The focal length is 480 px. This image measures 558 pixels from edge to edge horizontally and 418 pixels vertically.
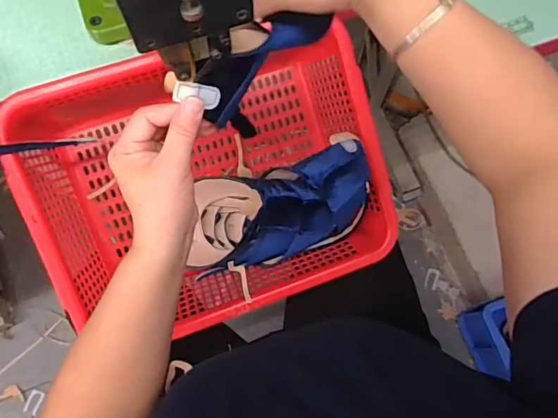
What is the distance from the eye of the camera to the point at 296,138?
0.698 m

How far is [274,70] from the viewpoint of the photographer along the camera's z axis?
0.676 m

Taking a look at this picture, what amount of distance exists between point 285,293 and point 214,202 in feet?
0.516

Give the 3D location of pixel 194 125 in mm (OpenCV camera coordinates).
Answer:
(-63, -62, 356)

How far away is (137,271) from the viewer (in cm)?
37.8

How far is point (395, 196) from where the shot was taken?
1.235 meters

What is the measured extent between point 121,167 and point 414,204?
3.368 feet

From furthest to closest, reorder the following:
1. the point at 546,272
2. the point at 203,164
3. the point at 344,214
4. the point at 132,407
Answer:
the point at 203,164
the point at 344,214
the point at 132,407
the point at 546,272

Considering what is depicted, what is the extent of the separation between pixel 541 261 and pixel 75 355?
0.361 meters

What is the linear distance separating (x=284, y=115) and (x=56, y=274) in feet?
1.198

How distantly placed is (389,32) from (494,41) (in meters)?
0.070

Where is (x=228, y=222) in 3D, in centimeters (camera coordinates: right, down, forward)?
(-7.0, 1.8, 67.1)

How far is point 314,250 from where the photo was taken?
26.61 inches

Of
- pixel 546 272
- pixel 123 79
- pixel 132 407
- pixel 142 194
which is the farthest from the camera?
pixel 123 79

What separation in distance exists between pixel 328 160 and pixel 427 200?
2.352 ft

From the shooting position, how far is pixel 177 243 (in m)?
0.379

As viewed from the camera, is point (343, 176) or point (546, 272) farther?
point (343, 176)

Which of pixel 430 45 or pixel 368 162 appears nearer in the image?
pixel 430 45

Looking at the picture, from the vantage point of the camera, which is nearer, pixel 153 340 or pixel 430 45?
pixel 430 45

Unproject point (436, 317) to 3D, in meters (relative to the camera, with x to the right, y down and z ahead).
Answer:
(0.386, 0.267, 1.180)

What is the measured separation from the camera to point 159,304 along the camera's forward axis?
1.295 feet

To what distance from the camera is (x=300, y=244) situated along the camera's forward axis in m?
0.616

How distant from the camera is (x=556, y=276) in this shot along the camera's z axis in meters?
0.310
